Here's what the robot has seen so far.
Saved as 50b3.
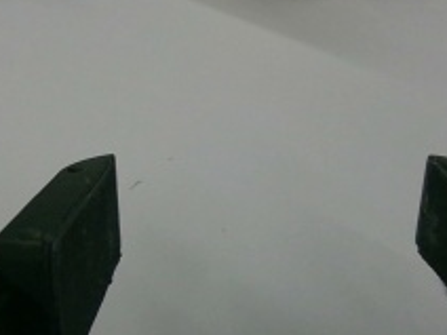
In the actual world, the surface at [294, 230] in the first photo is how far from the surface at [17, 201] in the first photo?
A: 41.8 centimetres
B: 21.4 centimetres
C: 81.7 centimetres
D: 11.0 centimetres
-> D
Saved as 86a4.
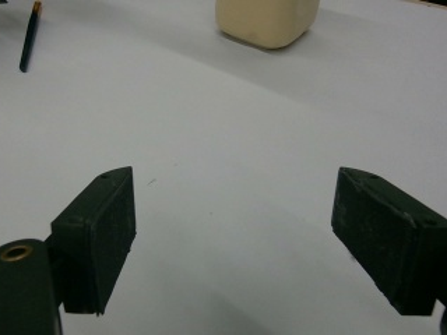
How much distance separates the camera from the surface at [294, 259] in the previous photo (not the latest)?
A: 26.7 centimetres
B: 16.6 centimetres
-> B
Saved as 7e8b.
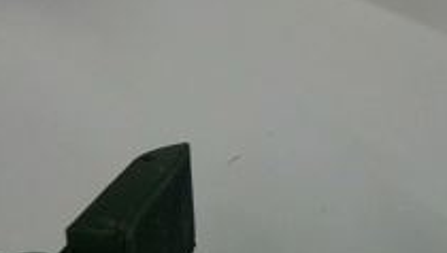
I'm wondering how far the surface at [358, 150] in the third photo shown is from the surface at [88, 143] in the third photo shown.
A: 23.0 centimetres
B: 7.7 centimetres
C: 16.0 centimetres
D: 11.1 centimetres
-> D
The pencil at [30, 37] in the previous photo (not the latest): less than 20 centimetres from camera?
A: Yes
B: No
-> B
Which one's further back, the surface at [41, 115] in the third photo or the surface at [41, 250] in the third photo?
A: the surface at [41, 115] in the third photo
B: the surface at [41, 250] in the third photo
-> A
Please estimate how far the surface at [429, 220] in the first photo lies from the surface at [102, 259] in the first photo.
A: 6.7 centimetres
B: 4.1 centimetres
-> A
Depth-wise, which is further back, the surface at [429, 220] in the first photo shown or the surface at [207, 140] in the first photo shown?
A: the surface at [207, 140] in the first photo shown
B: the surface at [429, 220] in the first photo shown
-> A
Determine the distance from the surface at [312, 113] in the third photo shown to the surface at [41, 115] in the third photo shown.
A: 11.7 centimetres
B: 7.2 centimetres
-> A
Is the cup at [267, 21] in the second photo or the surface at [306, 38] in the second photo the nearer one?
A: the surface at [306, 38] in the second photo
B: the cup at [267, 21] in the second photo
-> B
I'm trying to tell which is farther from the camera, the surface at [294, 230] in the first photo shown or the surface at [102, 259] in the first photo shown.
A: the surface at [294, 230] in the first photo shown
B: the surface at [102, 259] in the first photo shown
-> A
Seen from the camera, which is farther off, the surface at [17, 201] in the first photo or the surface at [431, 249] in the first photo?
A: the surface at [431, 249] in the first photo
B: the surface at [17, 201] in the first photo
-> B
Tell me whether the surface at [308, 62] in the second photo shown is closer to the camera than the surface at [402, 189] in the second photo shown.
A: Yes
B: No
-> B
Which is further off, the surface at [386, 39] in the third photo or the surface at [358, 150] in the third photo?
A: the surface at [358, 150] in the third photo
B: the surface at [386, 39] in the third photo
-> B
